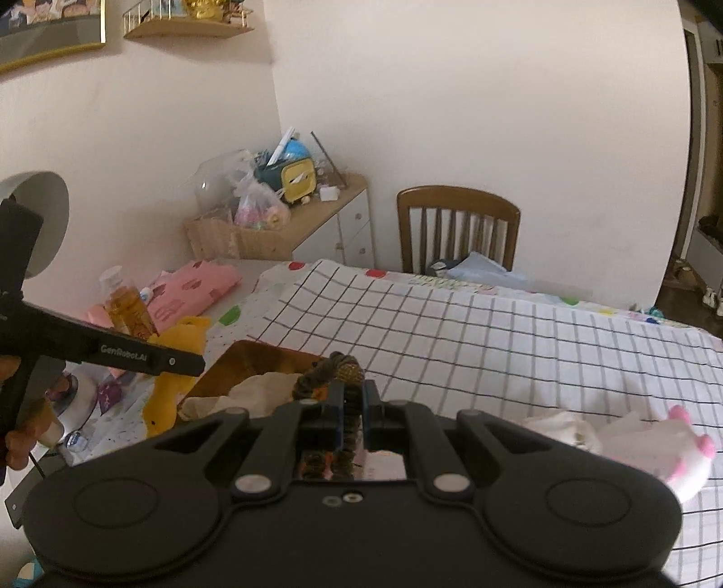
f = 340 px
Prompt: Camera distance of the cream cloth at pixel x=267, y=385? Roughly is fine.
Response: approximately 40cm

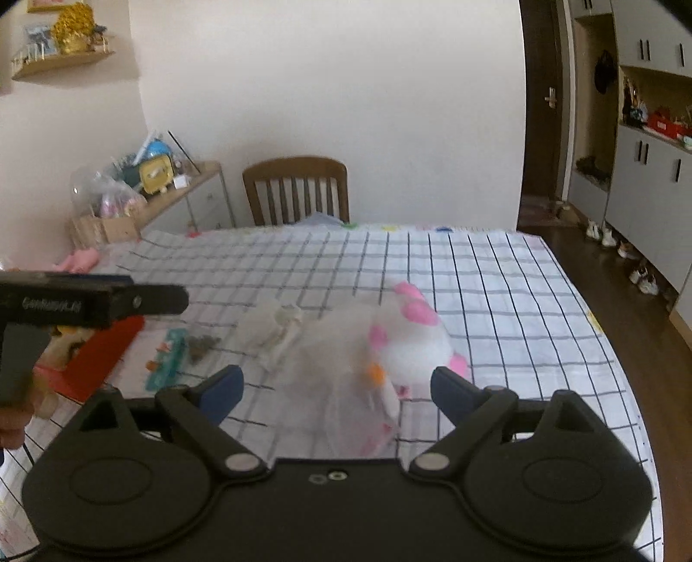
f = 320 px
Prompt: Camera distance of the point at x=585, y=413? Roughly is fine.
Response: approximately 7cm

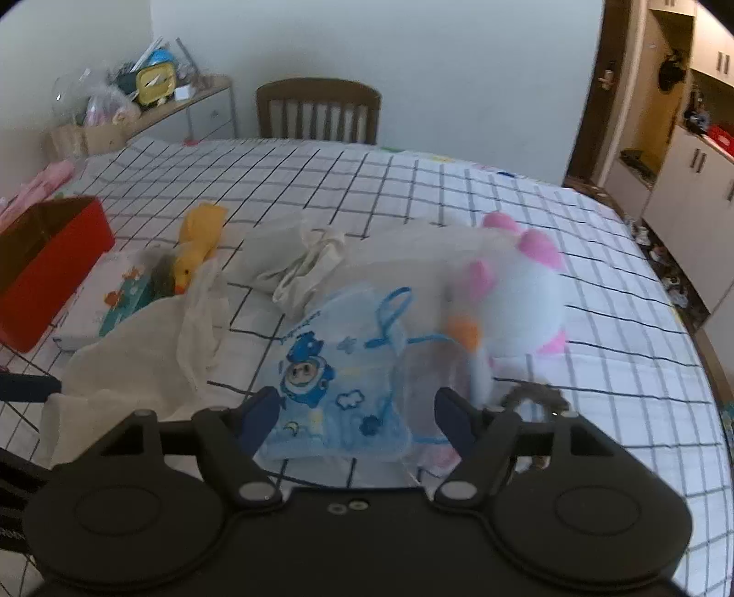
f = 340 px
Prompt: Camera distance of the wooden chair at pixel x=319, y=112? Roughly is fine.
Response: approximately 102cm

